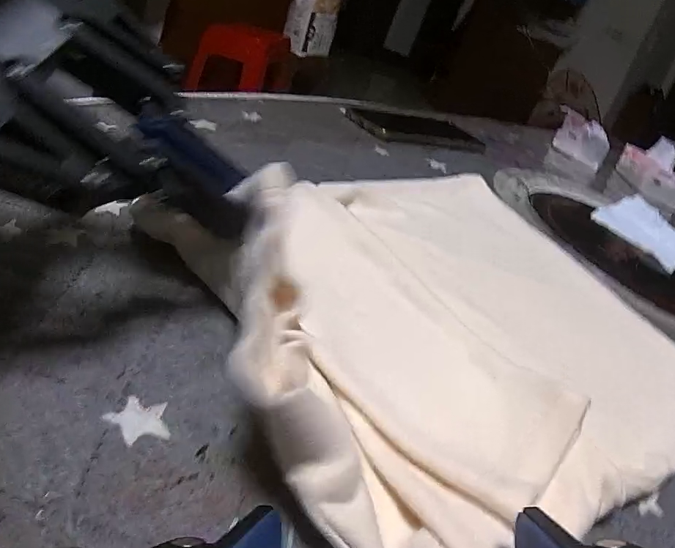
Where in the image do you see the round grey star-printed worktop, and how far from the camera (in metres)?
(53, 384), 0.186 metres

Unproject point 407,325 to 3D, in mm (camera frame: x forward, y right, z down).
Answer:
(249, 32, 24)

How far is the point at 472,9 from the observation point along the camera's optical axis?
145.87 inches

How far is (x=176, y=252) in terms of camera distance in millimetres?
278

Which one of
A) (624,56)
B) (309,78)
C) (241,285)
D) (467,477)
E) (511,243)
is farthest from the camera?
(624,56)

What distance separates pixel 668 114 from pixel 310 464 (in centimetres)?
516.6

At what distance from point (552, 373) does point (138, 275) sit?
0.22 metres

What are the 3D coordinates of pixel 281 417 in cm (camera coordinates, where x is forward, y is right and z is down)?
(14.4, -1.6, 3.8)

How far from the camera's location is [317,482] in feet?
0.47

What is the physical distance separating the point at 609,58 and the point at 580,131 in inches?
146.63

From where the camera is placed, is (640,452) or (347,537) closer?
(347,537)

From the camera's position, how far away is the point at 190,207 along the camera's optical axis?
0.20 meters

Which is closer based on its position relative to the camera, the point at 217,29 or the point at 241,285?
the point at 241,285

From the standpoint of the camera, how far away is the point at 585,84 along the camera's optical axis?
389.0 centimetres

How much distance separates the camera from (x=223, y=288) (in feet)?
0.80

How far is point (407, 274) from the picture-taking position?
28.3 centimetres

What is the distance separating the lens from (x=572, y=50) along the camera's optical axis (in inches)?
153.89

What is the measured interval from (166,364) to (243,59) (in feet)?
6.52
